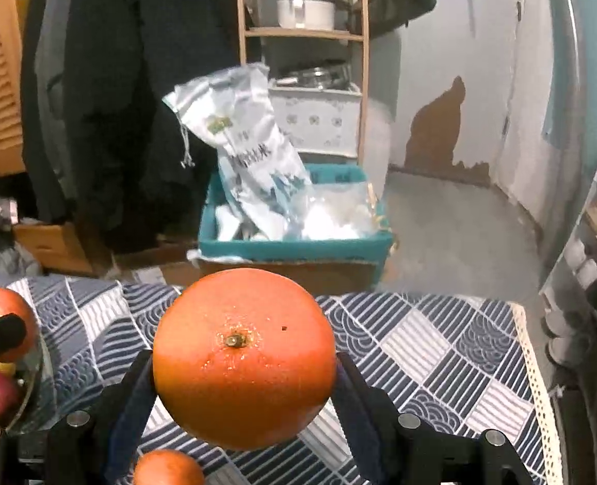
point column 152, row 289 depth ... 394 millimeters
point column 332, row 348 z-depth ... 103 millimeters
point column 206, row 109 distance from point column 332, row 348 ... 515 millimeters
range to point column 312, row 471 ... 255 millimeters
